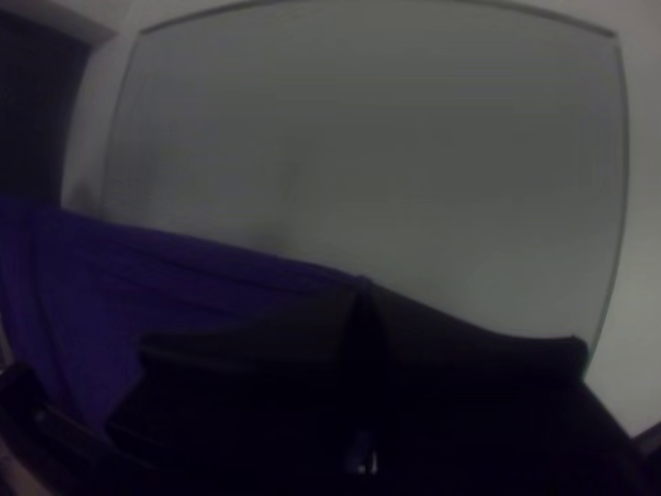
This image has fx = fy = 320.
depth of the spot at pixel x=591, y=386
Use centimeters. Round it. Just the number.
66
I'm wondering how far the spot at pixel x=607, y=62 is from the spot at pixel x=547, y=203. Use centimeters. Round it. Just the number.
49
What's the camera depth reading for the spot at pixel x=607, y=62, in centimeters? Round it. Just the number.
51
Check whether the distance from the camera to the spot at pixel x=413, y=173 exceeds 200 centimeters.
no
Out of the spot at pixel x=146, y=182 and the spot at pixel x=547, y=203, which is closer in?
spot at pixel x=547, y=203
